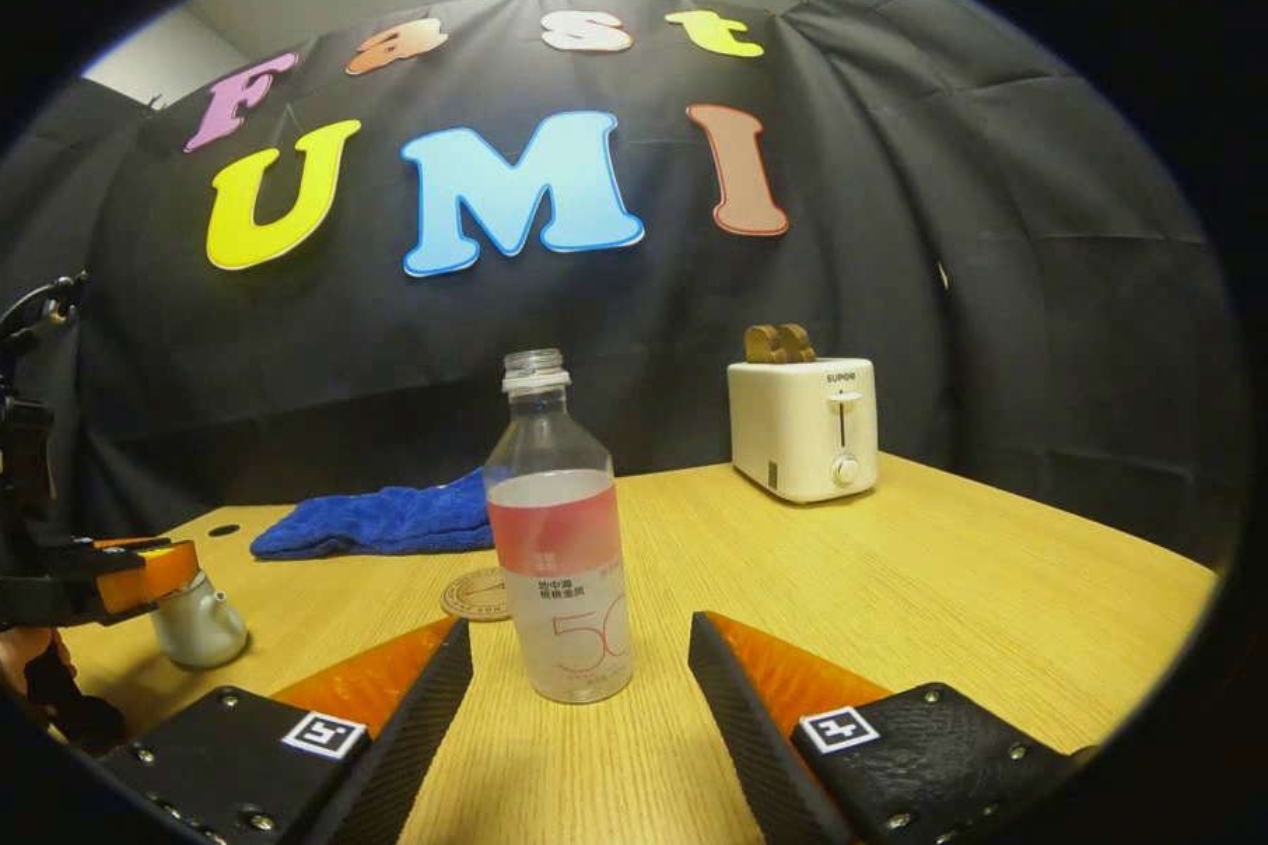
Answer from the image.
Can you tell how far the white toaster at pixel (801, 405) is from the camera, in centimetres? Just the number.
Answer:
39.2
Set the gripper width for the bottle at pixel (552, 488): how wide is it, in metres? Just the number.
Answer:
0.051
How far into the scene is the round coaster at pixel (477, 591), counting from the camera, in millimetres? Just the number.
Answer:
330
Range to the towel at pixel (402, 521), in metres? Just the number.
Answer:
0.465
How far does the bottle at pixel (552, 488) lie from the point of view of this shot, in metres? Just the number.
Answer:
0.167
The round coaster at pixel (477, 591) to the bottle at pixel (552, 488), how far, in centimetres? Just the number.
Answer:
21.4
